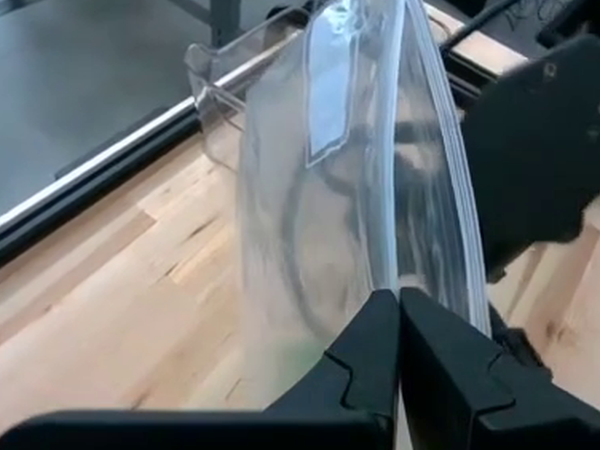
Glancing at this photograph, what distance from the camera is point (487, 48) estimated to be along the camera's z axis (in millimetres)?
713

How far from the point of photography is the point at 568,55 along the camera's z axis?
0.568 feet

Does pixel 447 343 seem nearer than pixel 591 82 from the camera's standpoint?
Yes

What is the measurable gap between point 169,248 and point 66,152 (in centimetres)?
129.2

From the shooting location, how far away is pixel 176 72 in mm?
1867

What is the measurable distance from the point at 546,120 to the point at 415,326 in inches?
5.14

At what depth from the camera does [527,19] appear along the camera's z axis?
2338 millimetres

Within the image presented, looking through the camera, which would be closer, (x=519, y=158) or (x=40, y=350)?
(x=519, y=158)

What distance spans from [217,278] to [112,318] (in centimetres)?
8.7

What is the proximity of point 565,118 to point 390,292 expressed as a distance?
12.0 centimetres

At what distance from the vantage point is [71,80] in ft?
5.871

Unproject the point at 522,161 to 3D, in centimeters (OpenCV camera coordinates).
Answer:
(8.3, -2.3, 18.5)

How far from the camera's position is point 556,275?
1.631 ft

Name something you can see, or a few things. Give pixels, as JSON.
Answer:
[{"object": "clear plastic bag", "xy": [350, 139]}]

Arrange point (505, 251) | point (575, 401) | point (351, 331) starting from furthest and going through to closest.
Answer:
1. point (505, 251)
2. point (351, 331)
3. point (575, 401)

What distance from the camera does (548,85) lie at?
17.8 centimetres

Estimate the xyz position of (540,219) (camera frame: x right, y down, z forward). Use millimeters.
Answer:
(89, -2, 183)

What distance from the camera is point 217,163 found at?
1.743 feet
